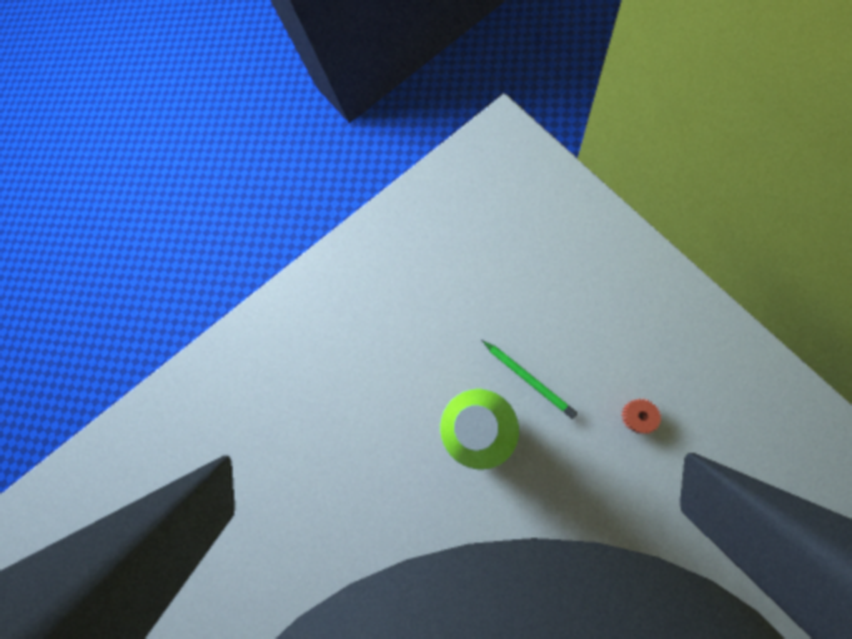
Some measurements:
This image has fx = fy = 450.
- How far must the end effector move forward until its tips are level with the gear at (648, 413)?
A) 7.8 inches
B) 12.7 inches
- B)
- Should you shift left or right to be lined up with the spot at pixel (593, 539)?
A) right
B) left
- A)
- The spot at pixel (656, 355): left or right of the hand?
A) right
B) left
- A)
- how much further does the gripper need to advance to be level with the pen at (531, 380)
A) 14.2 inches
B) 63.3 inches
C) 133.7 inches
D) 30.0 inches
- A)
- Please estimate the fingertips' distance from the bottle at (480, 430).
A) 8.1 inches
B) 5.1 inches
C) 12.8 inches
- A)
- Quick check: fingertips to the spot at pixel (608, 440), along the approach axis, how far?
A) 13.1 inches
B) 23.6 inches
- A)
